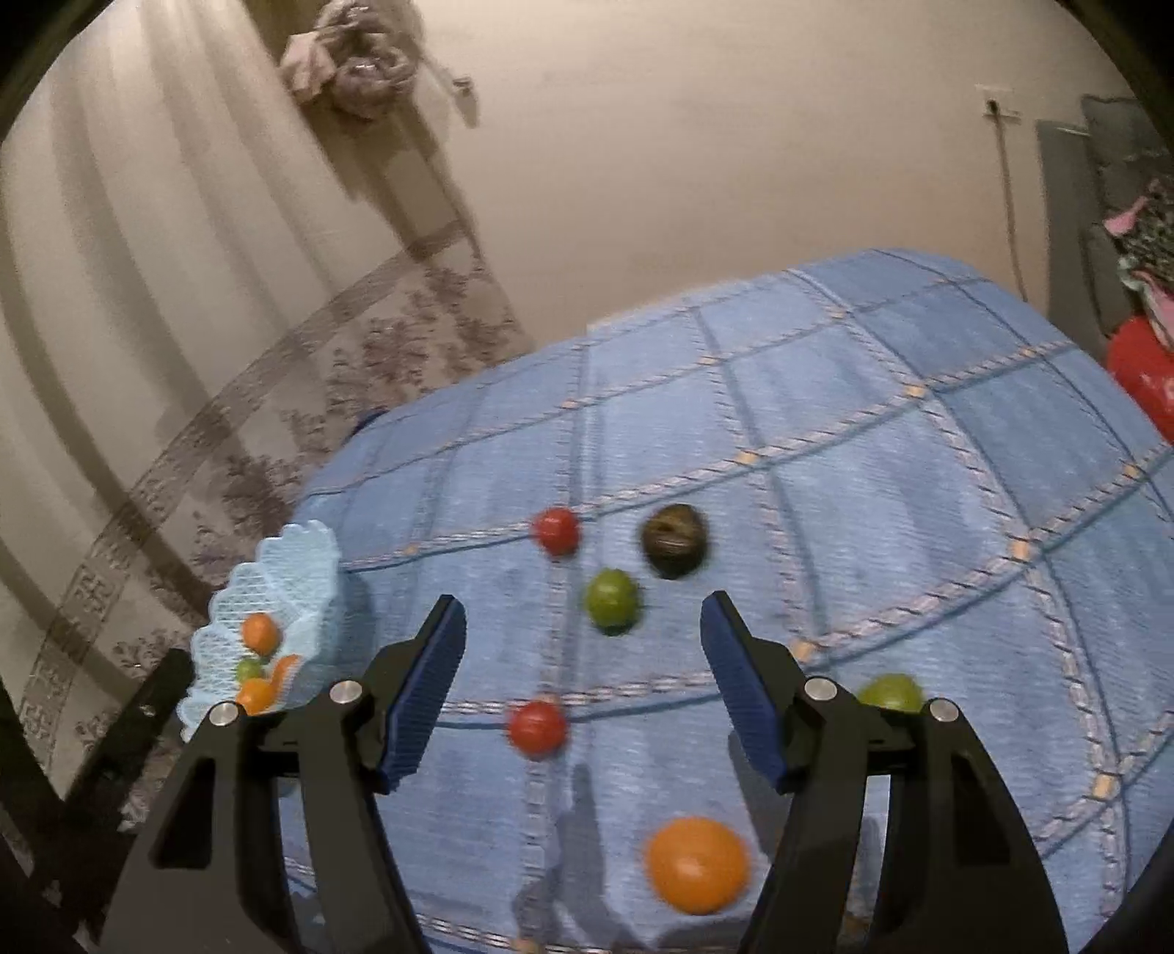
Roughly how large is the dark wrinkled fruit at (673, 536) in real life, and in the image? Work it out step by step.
Real size ≈ 3.6 cm
Edge pixels: (663, 508), (688, 572)
Size in pixels = √((688 − 663)² + (572 − 508)²) = 69 px
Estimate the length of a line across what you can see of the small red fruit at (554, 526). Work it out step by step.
Real size ≈ 3.0 cm
Edge pixels: (541, 512), (575, 549)
Size in pixels = √((575 − 541)² + (549 − 512)²) = 50 px
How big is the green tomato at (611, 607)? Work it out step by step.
Real size ≈ 3.0 cm
Edge pixels: (611, 569), (611, 630)
Size in pixels = 630 − 569 = 61 px
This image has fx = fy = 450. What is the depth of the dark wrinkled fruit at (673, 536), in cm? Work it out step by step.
Distance from the camera = focal length × real size ÷ size in pixels = 450 × 3.6 ÷ 69 = 23.5 cm
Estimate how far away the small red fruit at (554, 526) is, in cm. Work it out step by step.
Distance from the camera = focal length × real size ÷ size in pixels = 450 × 3.0 ÷ 50 = 27.0 cm
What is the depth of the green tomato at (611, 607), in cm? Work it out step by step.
Distance from the camera = focal length × real size ÷ size in pixels = 450 × 3.0 ÷ 61 = 22.1 cm
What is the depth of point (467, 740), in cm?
20.3
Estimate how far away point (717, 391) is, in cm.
32.2
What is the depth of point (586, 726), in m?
0.189
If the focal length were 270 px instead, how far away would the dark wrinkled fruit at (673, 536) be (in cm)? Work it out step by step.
Distance from the camera = focal length × real size ÷ size in pixels = 270 × 3.6 ÷ 69 = 14.1 cm
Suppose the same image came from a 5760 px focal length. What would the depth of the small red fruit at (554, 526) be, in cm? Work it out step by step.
Distance from the camera = focal length × real size ÷ size in pixels = 5760 × 3.0 ÷ 50 = 345.6 cm
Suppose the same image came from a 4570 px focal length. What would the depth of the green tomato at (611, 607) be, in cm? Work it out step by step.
Distance from the camera = focal length × real size ÷ size in pixels = 4570 × 3.0 ÷ 61 = 224.8 cm
